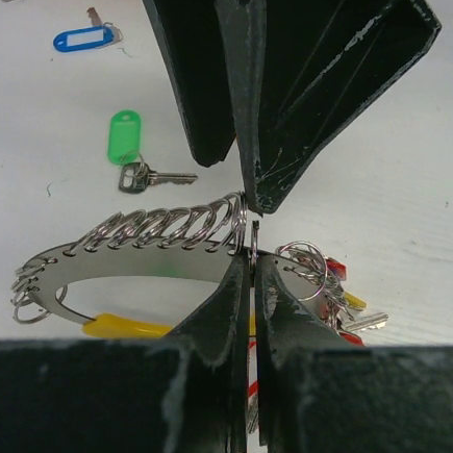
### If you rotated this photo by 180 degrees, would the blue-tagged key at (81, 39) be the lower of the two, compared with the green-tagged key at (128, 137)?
yes

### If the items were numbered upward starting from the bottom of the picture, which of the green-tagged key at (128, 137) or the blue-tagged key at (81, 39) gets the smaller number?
the green-tagged key

